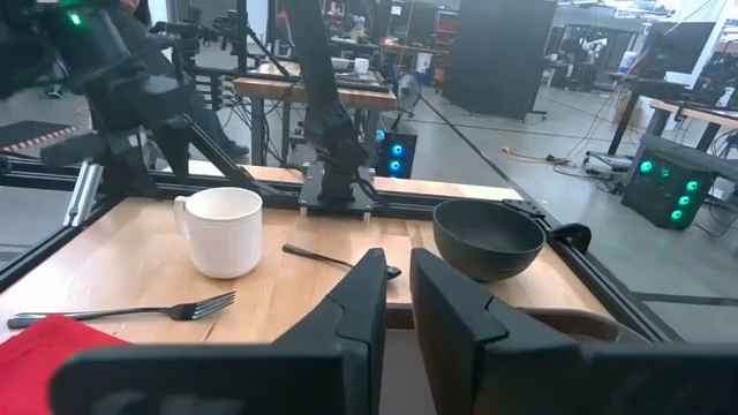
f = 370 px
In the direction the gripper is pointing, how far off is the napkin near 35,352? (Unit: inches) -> 6.1 inches
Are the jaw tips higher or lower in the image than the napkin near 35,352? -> higher
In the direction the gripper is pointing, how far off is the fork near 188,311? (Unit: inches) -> 9.0 inches
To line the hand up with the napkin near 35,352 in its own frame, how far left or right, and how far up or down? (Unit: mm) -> left by 294 millimetres, then down by 172 millimetres
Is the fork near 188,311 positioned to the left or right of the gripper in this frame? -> left
